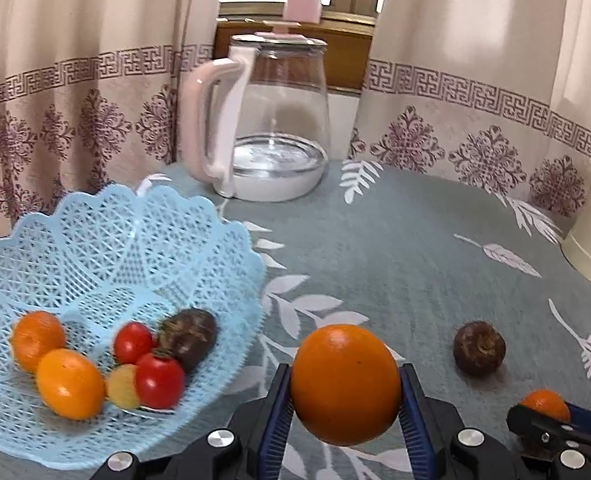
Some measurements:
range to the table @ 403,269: 11.9 inches
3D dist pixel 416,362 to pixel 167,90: 21.9 inches
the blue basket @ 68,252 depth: 9.2 inches
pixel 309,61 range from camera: 13.7 inches
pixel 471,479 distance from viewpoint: 2.2 inches
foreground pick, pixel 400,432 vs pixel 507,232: pixel 400,432
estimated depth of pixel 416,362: 8.5 inches
